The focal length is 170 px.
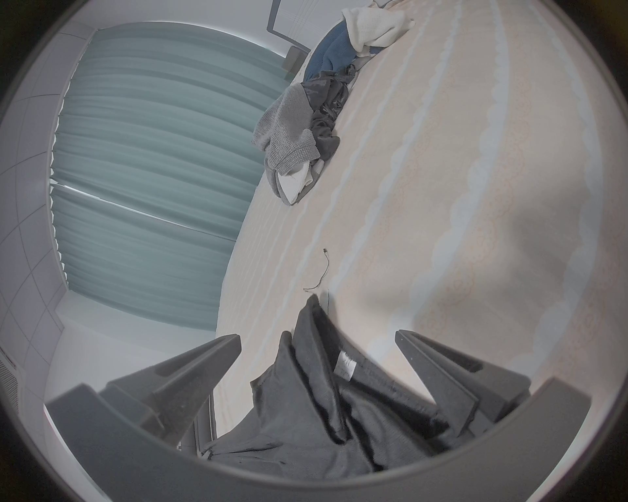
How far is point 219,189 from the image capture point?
4.319ft

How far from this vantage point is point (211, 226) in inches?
57.44

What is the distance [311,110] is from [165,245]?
72.91 inches

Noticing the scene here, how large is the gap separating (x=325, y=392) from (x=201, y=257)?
6.190 feet

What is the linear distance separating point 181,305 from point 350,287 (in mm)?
2467

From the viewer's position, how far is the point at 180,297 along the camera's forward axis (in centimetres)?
172.5

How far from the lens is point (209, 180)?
1240 millimetres

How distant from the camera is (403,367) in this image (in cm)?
9.1

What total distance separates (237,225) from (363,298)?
1.634 meters

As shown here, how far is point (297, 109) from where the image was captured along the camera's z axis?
0.809ft

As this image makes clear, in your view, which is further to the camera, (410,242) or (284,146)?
(284,146)

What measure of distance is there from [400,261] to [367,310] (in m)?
0.048

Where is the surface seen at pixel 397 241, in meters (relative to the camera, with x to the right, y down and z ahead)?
(0.065, -0.007, 0.124)

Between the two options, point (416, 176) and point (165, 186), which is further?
point (165, 186)

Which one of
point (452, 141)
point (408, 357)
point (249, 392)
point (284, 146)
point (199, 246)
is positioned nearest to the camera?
point (408, 357)

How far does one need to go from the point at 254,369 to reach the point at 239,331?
0.672 feet

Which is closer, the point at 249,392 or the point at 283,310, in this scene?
the point at 283,310

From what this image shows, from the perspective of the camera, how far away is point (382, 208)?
144 mm

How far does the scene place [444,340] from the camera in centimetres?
7.7

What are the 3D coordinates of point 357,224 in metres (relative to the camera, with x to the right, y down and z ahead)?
(0.045, -0.027, 0.167)

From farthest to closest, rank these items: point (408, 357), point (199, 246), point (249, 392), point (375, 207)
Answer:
point (199, 246)
point (249, 392)
point (375, 207)
point (408, 357)

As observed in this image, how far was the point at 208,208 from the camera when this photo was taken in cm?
136.2

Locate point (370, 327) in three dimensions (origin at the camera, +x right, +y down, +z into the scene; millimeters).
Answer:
(45, 60, 123)
